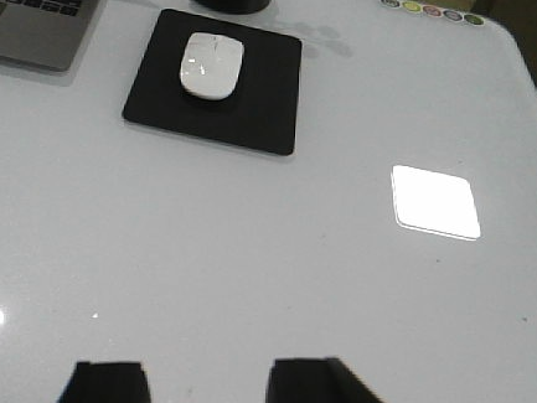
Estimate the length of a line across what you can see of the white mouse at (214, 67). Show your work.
Physical span ≈ 5.7 cm
Endpoints: (183, 59), (238, 73)
Apparent span = √((238 − 183)² + (73 − 59)²) = 57 px
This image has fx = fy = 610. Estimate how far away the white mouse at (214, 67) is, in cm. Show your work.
Depth = focal length × physical span ÷ apparent span = 610 × 5.7 ÷ 57 = 61.0 cm
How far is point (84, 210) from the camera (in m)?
0.487
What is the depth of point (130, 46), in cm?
64.3
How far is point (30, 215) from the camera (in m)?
0.476
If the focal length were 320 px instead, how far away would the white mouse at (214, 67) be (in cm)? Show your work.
Depth = focal length × physical span ÷ apparent span = 320 × 5.7 ÷ 57 = 32.0 cm
